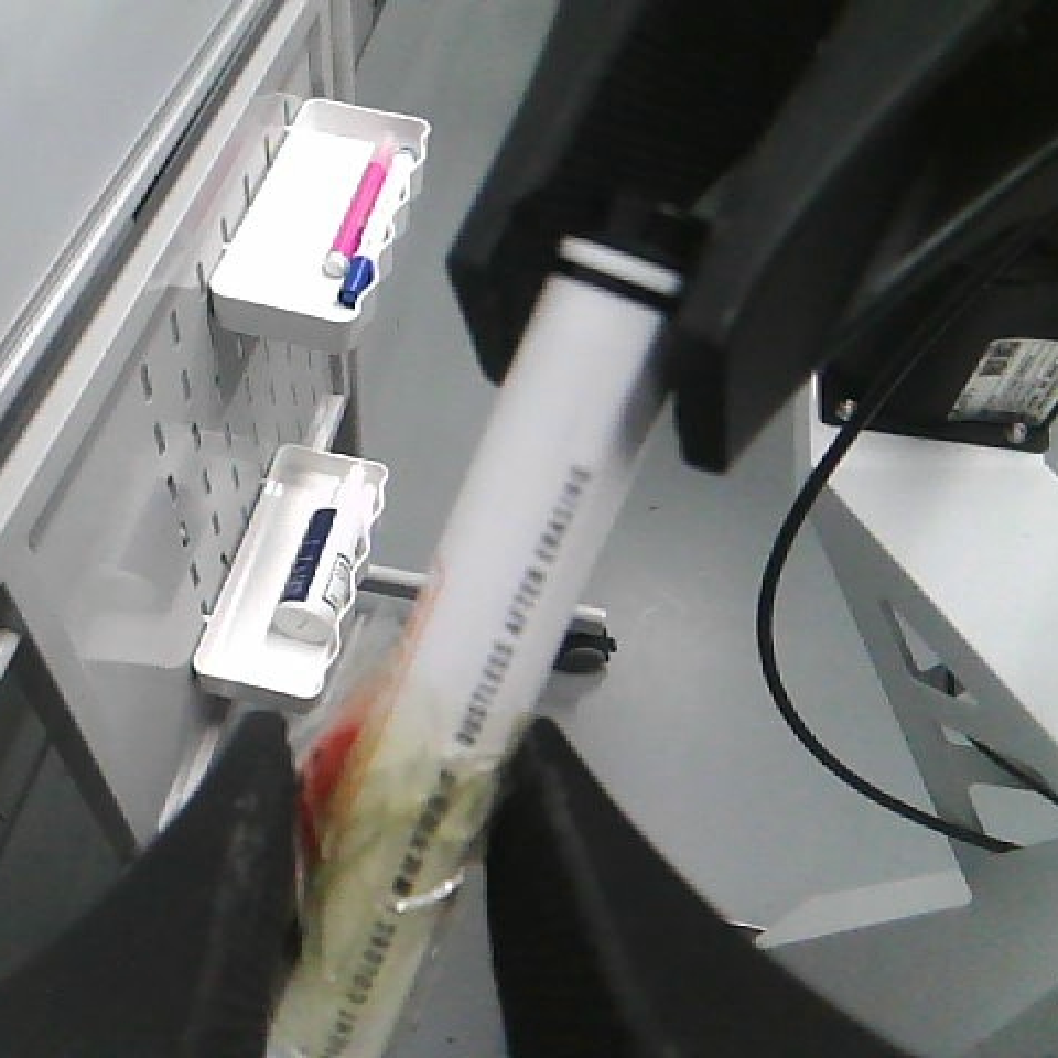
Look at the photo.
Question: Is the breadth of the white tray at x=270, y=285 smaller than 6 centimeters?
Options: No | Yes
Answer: No

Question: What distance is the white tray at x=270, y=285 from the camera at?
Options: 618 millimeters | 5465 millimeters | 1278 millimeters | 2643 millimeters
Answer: 618 millimeters

